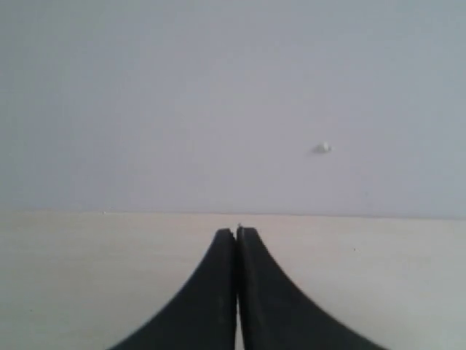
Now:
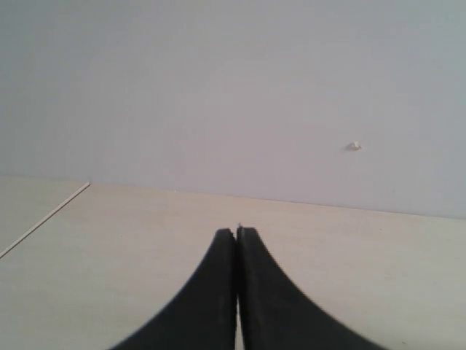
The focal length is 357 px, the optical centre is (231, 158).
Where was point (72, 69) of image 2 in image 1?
out of view
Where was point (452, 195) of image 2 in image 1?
[431, 196]
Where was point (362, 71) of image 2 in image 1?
[337, 63]
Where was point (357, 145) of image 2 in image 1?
[326, 147]
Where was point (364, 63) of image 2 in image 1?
[341, 52]
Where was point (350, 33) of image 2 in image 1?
[324, 11]
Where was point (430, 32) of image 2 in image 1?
[430, 10]
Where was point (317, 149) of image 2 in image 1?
[279, 156]
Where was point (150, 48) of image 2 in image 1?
[32, 34]
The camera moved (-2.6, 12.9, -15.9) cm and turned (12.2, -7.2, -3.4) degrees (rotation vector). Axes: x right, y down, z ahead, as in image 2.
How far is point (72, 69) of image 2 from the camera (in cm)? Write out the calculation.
Match in image 1: out of view, so can't triangulate
Estimated depth ≈ 64.7 cm
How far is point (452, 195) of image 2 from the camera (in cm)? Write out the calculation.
Match in image 1: (431, 196)
Lens distortion: small
With the camera's turn undone = (431, 196) rotated by (-12.2, 7.2, 3.4) degrees = (503, 298)
Disparity in y = 298 - 195 = 103 px
Pixels from centre = 298 - 158 = 140 px
Depth = (focal length × move down - pixels from centre × move ahead) / disparity = (357 × 12.9 - 140 × (-15.9)) / 103 = (4605.3 - (-2226)) / 103 = 6831.3 / 103 = 66.3 cm
